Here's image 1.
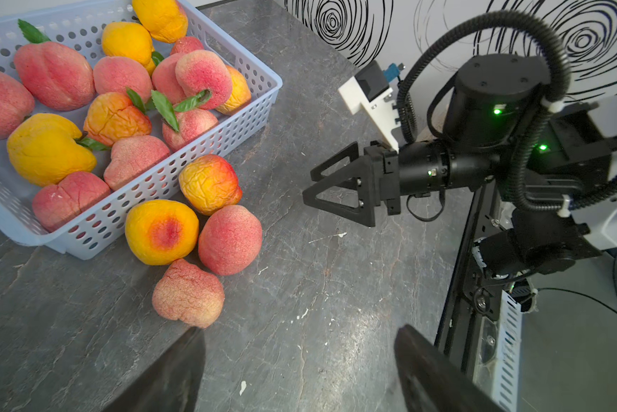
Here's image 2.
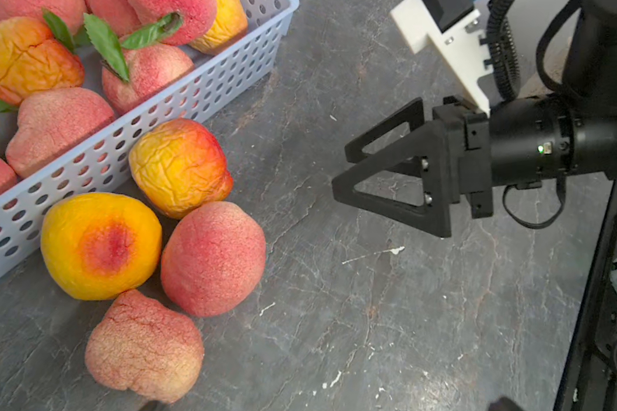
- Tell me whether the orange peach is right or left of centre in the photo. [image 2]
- Left.
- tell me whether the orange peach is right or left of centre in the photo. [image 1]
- Left.
